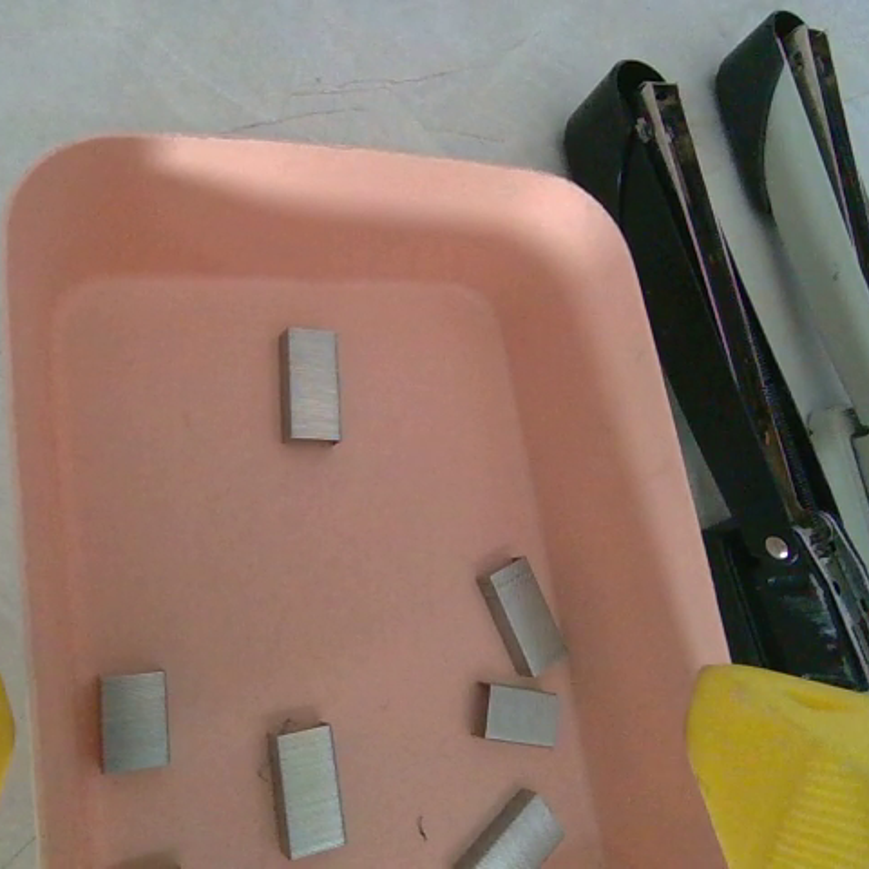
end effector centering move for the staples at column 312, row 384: 0.8 cm to the left / 1.1 cm up.
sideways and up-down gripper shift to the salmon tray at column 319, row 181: 0.5 cm to the left / 5.6 cm up.
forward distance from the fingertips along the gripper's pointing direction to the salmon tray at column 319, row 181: 8.2 cm.
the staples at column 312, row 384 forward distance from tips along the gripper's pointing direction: 8.6 cm.
